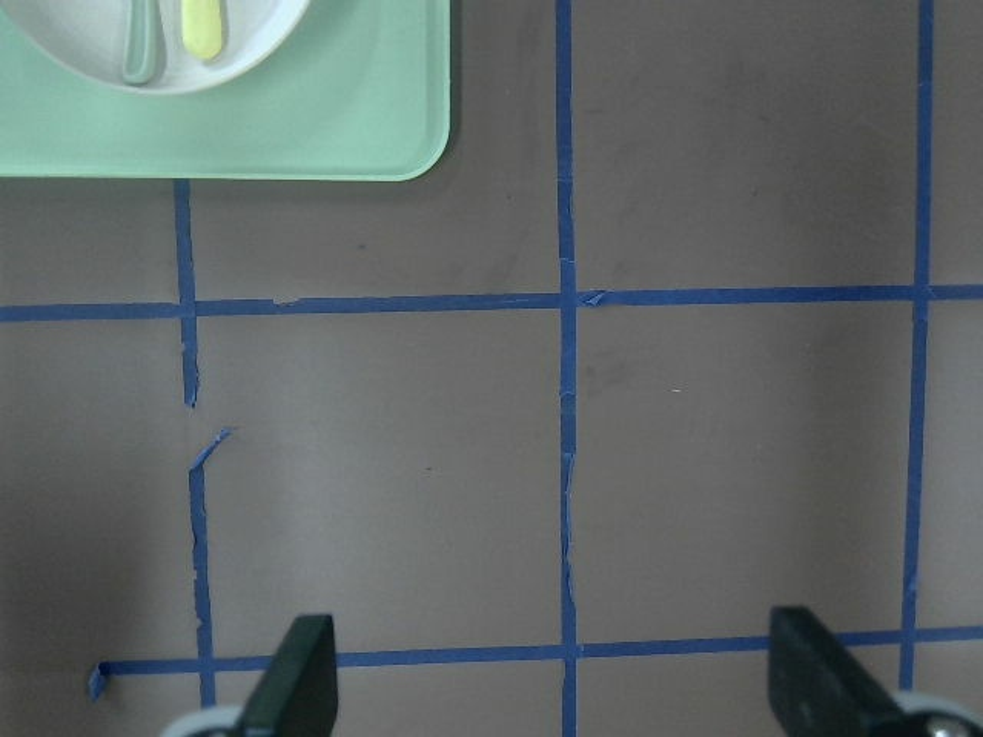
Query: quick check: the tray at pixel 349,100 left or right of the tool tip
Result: Looks like left.
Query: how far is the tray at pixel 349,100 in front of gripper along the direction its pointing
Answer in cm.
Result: Something like 31.0 centimetres.
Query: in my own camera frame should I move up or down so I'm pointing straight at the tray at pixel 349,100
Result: It's up.
